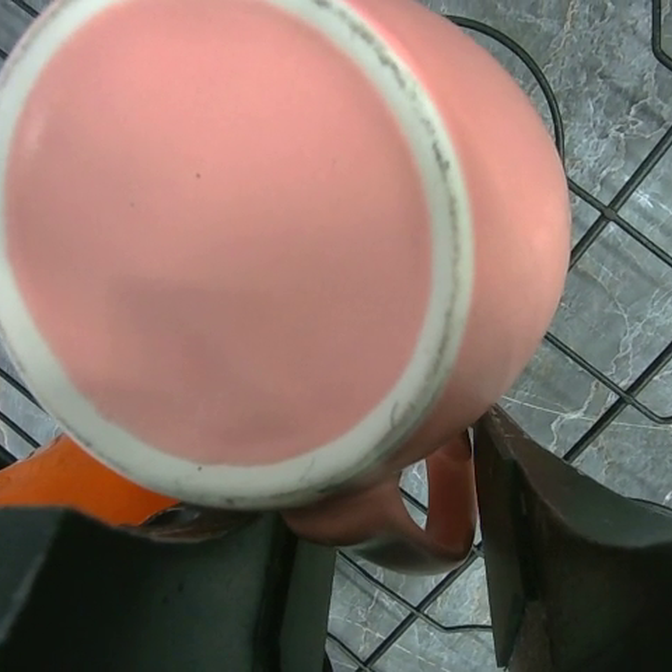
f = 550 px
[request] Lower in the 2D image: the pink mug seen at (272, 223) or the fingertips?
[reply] the fingertips
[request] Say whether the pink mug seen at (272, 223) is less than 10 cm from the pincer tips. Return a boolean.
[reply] true
